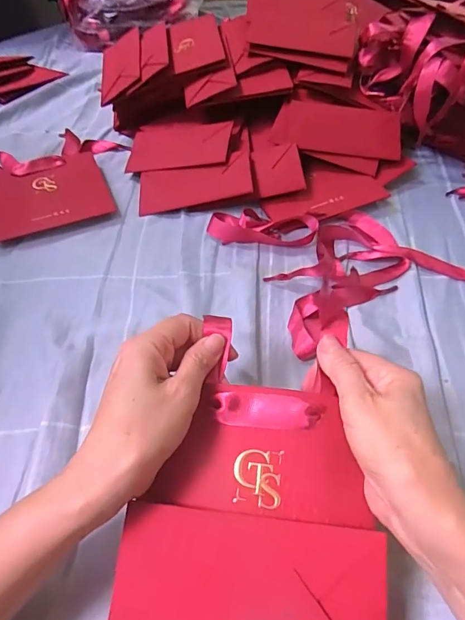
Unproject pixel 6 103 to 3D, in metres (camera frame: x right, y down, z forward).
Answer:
(-0.374, -0.342, 0.667)

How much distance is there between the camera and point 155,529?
0.712ft

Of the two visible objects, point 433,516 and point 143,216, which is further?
point 143,216

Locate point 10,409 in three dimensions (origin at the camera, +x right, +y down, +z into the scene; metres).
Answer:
(-0.178, 0.080, 0.323)

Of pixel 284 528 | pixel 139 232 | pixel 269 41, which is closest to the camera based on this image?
pixel 284 528

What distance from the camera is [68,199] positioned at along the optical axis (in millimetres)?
490

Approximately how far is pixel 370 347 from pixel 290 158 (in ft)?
0.85

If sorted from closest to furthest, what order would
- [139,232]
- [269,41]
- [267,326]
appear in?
[267,326] < [139,232] < [269,41]

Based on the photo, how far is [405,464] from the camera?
20.1 cm

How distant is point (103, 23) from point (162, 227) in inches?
22.22

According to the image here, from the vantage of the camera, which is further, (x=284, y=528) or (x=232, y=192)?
(x=232, y=192)

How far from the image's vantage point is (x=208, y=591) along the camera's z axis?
21.3 cm

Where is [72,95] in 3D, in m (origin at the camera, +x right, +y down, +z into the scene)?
(-0.274, -0.365, 0.688)

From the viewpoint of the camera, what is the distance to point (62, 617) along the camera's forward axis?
0.23 metres

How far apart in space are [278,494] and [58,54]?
934 millimetres

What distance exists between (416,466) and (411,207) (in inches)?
14.47

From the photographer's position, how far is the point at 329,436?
0.23 metres

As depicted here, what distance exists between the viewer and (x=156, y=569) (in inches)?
8.37

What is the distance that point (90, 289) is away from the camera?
15.97 inches

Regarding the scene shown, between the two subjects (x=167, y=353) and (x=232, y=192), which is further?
(x=232, y=192)

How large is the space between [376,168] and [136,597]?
0.49 metres

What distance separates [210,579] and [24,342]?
0.829 feet

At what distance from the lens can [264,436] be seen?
0.23m
